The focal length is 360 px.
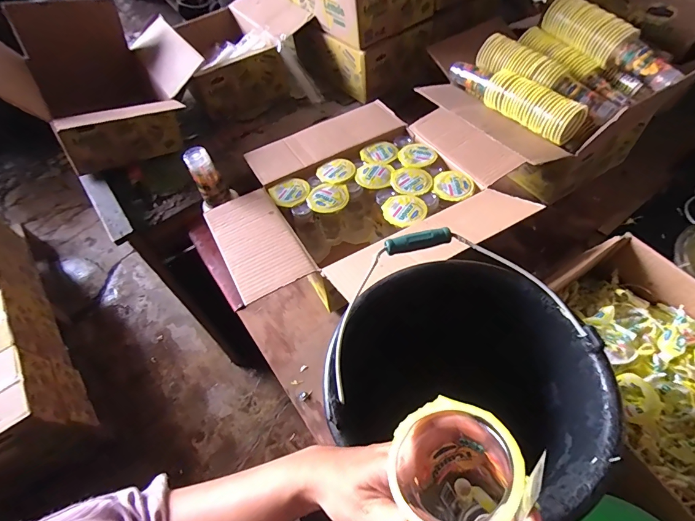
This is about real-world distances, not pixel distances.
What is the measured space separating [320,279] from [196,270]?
38.12 inches

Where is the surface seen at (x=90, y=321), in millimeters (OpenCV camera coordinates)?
(-1077, 254, 1518)

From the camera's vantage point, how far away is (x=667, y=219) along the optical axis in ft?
2.375

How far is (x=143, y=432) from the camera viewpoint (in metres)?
1.206

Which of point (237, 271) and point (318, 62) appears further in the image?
point (318, 62)

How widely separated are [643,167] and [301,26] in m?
0.904

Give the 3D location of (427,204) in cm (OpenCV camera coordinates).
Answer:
(14.1, -9.9, 63.6)

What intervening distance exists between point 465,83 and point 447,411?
2.514ft

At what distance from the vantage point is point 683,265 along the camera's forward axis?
585 millimetres

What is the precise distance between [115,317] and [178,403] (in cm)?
49.9

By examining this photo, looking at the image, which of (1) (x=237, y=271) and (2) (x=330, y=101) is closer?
(1) (x=237, y=271)

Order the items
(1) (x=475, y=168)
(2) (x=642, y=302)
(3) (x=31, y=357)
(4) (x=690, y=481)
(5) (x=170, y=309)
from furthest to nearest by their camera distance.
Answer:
(5) (x=170, y=309) → (3) (x=31, y=357) → (1) (x=475, y=168) → (2) (x=642, y=302) → (4) (x=690, y=481)

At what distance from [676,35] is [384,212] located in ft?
2.565

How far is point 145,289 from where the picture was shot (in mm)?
1519

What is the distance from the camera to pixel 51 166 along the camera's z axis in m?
2.023

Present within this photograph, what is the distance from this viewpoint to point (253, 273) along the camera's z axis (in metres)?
0.568

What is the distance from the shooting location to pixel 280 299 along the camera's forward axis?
27.10 inches

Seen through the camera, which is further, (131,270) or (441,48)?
(131,270)

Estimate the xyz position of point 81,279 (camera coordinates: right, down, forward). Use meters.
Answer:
(-1.157, 0.082, 1.578)

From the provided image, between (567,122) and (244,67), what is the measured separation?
0.761 m

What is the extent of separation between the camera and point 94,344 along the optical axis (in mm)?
1333

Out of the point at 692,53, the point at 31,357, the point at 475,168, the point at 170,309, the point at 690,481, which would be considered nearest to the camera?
the point at 690,481

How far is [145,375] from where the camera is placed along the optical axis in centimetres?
128.5
